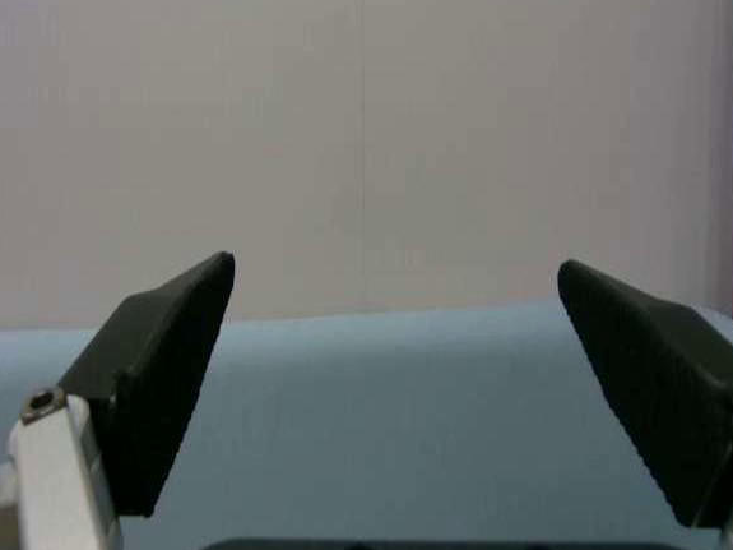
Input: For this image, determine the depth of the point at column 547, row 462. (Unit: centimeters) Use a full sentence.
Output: Looking through the camera, the point at column 547, row 462 is about 63.3 centimeters away.
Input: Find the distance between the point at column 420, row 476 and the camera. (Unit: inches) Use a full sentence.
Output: Looking through the camera, the point at column 420, row 476 is about 24.7 inches away.
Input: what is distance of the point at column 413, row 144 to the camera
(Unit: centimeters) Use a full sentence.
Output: The distance from the camera to the point at column 413, row 144 is 66.2 centimeters.
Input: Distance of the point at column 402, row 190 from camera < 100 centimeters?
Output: yes
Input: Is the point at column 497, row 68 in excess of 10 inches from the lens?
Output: yes
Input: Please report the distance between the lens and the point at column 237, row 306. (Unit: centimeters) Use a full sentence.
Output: Measured from the camera, the point at column 237, row 306 is 61.0 centimeters away.
